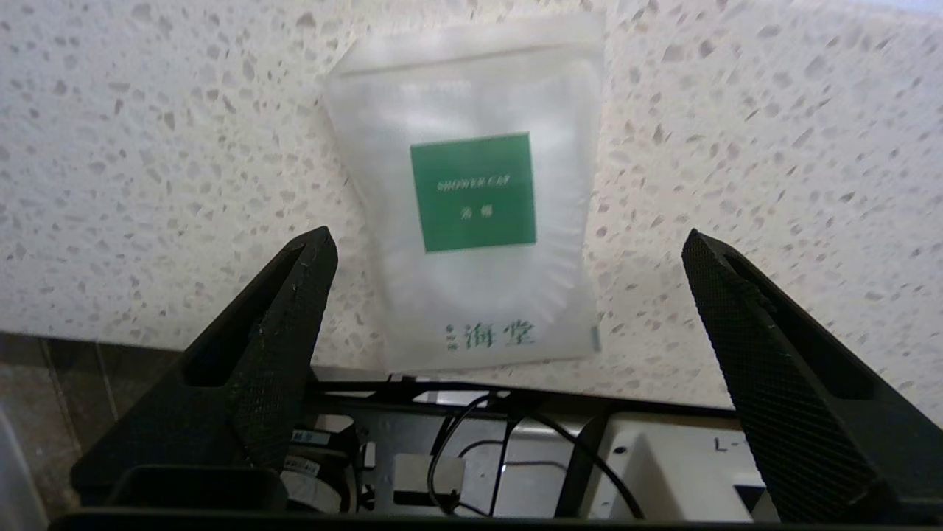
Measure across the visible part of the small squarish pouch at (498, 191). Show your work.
Physical size ≈ 5.9 cm
Edges: (362, 205), (592, 183)
Size in pixels = √((592 - 362)² + (205 - 183)²) = 231 px
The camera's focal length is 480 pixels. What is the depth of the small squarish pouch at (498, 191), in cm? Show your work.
Depth = focal length × physical size / size in pixels = 480 × 5.9 / 231 = 12.3 cm
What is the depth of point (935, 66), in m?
0.121
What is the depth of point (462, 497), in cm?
39.8
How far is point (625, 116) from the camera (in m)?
0.126
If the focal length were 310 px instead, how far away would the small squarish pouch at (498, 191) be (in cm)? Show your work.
Depth = focal length × physical size / size in pixels = 310 × 5.9 / 231 = 7.9 cm
